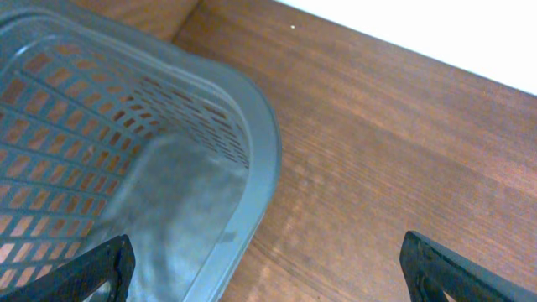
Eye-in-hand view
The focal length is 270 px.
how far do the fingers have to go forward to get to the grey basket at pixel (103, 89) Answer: About 25.5 centimeters
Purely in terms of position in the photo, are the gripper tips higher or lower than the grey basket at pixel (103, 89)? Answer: Lower
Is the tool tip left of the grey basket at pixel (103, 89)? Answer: No
